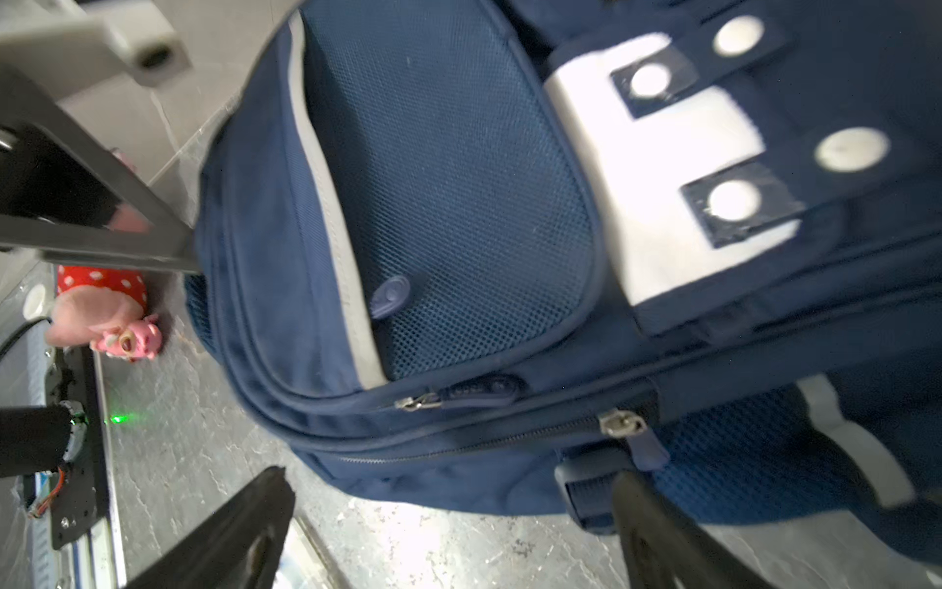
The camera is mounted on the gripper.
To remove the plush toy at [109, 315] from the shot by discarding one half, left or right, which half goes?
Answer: left
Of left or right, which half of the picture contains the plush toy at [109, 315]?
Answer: left
